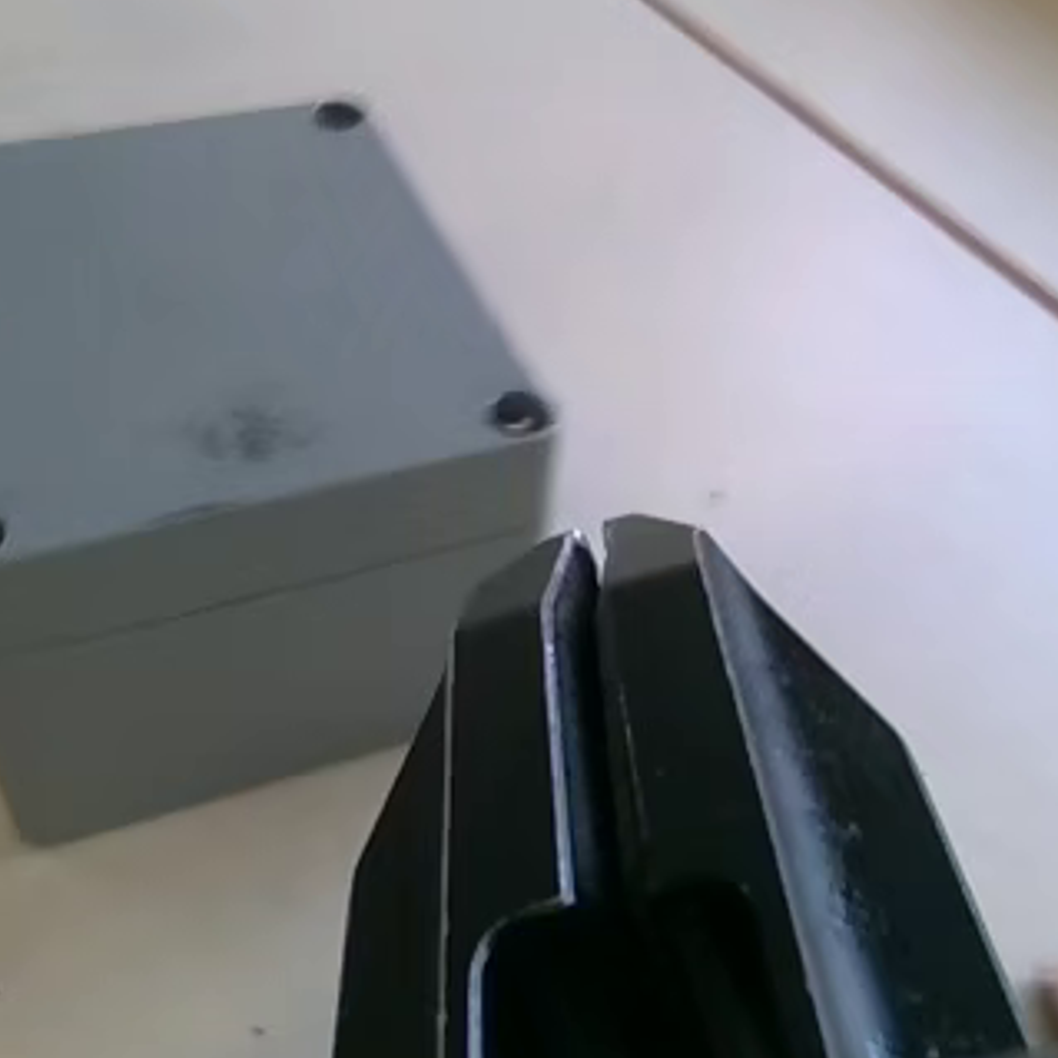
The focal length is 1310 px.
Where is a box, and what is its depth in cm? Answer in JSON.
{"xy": [227, 436], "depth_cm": 13.3}
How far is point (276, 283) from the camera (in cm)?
15.0
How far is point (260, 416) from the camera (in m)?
0.135
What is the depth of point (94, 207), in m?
0.157
